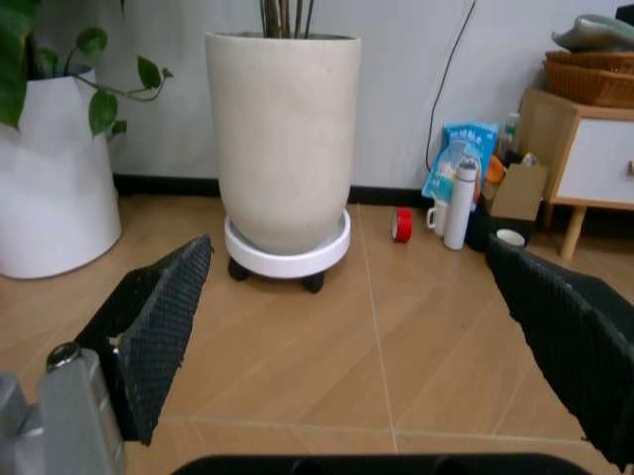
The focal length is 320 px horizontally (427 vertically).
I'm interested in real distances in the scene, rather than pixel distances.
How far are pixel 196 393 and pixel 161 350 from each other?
0.674 m

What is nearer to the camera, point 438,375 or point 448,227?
point 438,375

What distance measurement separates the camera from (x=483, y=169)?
1124 mm

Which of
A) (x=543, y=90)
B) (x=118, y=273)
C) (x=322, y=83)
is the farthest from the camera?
(x=543, y=90)

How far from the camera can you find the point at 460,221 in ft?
3.543

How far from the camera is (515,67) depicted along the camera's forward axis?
1.164m

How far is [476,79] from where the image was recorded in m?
1.185

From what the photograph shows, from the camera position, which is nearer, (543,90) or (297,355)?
(297,355)

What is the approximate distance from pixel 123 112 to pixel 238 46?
84.9 cm

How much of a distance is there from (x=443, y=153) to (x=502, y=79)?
11.81 inches

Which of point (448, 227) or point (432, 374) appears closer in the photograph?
point (432, 374)

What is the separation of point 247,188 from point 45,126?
0.542 m

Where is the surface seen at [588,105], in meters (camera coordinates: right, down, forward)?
(0.831, -0.307, 0.956)

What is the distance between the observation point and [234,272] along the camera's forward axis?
957 millimetres

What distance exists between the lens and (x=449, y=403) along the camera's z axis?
27.05 inches

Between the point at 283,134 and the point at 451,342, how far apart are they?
571mm

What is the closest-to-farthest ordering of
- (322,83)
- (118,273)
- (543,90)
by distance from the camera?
(322,83), (118,273), (543,90)

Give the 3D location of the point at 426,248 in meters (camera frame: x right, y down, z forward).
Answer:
(0.396, 0.023, 1.130)

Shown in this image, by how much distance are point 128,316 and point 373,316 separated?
2.741 ft

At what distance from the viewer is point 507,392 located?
712 millimetres

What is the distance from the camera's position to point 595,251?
1.157 metres

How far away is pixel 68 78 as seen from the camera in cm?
83.1

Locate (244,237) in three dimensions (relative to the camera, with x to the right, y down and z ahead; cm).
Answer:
(-19.8, -0.7, 90.0)
